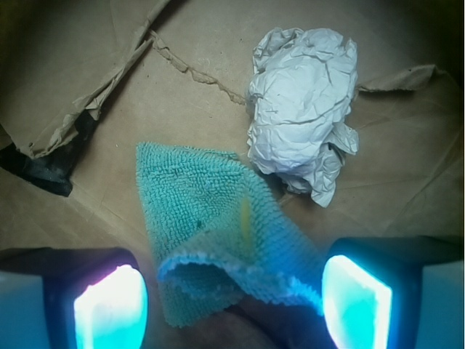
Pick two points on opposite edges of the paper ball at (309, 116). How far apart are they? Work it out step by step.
Real size ≈ 2.8 cm
Edge pixels: (252, 118), (345, 116)
Apparent size = sqrt((345 - 252)^2 + (118 - 116)^2) = 93 px
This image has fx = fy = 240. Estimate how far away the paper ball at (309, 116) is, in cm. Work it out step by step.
Depth = focal length * real size / apparent size = 240 * 2.8 / 93 = 7.2 cm
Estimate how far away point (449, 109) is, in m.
0.100
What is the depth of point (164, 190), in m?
0.121
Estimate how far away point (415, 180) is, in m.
0.107
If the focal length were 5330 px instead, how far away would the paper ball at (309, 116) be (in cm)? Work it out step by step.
Depth = focal length * real size / apparent size = 5330 * 2.8 / 93 = 160.5 cm
